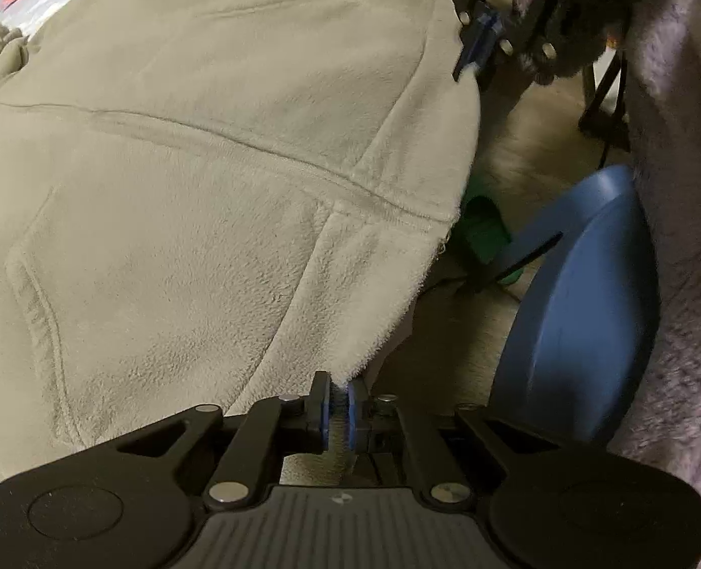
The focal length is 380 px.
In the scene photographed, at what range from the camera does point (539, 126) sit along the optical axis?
0.71 m

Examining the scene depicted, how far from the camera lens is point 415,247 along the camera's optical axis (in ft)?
0.51

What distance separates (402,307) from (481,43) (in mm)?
156

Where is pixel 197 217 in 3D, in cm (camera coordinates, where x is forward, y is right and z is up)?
(16.3, -7.1, 3.1)

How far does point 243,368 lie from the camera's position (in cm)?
14.2

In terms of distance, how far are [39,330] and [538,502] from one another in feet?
0.73

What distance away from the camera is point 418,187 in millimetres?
167

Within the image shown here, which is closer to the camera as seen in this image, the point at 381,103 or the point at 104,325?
the point at 104,325

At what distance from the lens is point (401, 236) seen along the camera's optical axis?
0.516 ft

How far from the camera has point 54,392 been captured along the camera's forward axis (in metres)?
0.14

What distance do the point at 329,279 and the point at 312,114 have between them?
0.294 ft

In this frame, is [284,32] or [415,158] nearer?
[415,158]

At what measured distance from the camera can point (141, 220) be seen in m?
0.17

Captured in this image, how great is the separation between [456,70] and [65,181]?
0.805 feet

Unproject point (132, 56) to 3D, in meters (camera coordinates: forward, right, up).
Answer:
(0.216, -0.166, 0.177)

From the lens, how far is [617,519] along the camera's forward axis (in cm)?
4.2

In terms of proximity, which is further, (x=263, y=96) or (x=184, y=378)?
(x=263, y=96)
